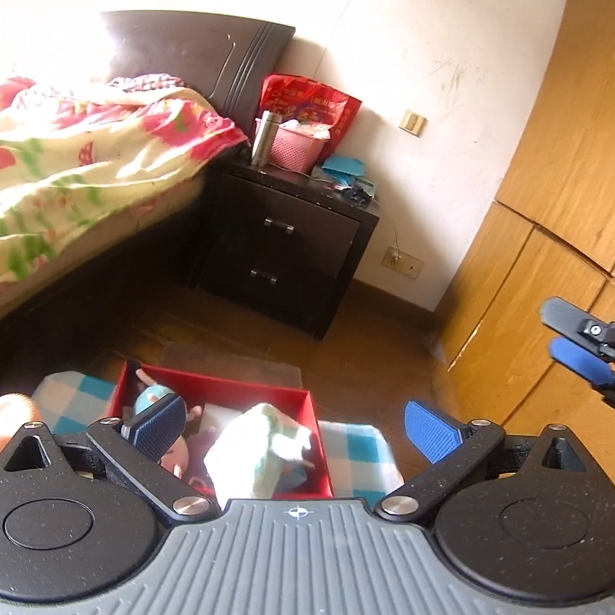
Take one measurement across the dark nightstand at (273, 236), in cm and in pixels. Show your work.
Real size ≈ 52.9 cm
Edges: (204, 207), (354, 272)
Size in pixels = √((354 − 204)² + (272 − 207)²) = 163 px
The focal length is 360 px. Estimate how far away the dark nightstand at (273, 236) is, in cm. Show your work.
Depth = focal length × real size ÷ size in pixels = 360 × 52.9 ÷ 163 = 116.8 cm
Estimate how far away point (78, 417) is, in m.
0.42
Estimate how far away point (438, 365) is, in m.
1.27
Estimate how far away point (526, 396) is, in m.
0.69
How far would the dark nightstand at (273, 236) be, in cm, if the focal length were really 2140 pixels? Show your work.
Depth = focal length × real size ÷ size in pixels = 2140 × 52.9 ÷ 163 = 694.5 cm
